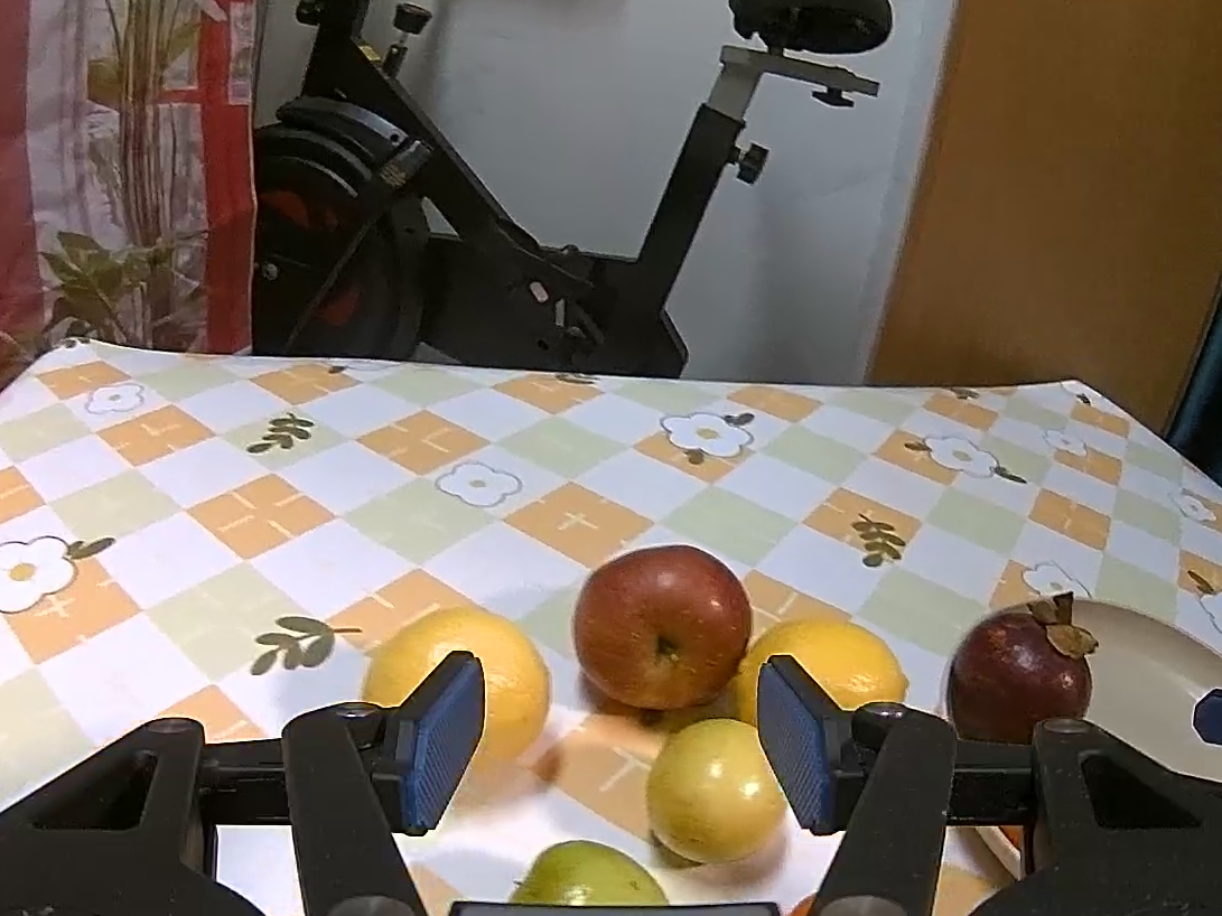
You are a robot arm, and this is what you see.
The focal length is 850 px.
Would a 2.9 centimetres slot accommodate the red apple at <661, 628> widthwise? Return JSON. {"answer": false}
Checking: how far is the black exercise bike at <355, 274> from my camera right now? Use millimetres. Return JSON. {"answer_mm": 1122}
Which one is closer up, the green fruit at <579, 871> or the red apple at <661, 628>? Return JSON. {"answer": "green fruit"}
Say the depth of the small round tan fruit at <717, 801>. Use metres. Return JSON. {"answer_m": 0.217}
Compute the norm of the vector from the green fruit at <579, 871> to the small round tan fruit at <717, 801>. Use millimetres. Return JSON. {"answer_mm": 46}
